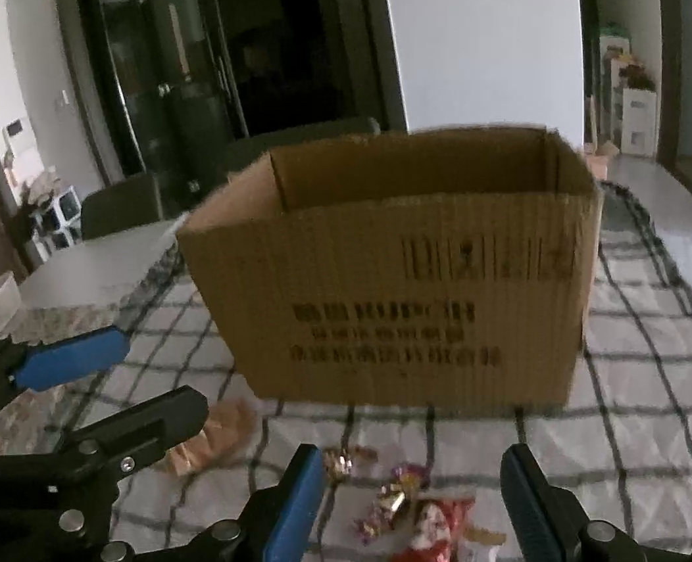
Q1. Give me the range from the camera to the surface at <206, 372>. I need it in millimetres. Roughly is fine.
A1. 354

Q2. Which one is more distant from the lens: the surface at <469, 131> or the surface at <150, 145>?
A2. surface at <150, 145>

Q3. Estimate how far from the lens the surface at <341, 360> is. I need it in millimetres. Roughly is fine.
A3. 251

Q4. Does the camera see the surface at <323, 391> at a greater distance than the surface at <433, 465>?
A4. Yes.

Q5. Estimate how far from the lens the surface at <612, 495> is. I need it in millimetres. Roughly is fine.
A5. 168

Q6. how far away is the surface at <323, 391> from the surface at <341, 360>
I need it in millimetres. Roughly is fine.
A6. 39

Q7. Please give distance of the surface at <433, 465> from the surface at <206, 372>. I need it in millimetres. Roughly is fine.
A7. 227

